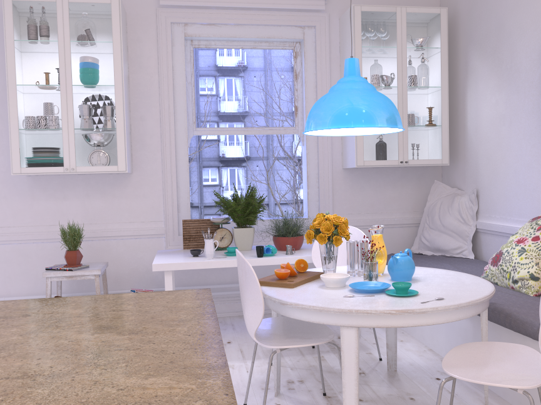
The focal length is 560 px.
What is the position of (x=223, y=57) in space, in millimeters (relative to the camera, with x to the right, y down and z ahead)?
(-404, -1259, 4850)

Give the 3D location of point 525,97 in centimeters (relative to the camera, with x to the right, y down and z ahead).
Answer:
(175, -72, 376)

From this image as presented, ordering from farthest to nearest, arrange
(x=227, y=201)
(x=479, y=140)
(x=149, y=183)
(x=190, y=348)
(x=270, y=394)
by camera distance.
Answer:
(x=149, y=183) > (x=479, y=140) > (x=227, y=201) > (x=270, y=394) > (x=190, y=348)

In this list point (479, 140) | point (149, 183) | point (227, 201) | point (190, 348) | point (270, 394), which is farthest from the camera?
point (149, 183)

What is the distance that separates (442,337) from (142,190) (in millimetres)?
2629

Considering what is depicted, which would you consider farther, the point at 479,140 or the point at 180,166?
the point at 180,166

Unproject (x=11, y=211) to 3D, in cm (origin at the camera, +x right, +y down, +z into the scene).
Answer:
(-207, 7, 450)

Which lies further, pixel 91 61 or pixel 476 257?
pixel 476 257

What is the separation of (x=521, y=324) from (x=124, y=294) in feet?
6.23

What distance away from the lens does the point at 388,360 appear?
10.7ft

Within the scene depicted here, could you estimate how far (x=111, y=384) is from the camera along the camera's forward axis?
0.89 m

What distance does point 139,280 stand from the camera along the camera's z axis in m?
4.67

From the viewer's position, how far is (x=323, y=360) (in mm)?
3510

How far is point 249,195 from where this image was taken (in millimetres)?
4138

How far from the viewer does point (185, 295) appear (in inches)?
61.6

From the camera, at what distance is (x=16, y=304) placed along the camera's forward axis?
1512 millimetres

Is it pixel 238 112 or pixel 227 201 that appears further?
pixel 238 112

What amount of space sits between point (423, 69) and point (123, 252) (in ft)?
9.56

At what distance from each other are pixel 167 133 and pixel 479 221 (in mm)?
2642

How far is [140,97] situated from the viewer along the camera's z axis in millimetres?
4616

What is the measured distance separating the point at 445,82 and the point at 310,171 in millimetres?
1354

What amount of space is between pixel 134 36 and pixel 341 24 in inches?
68.7

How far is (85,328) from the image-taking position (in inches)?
48.8
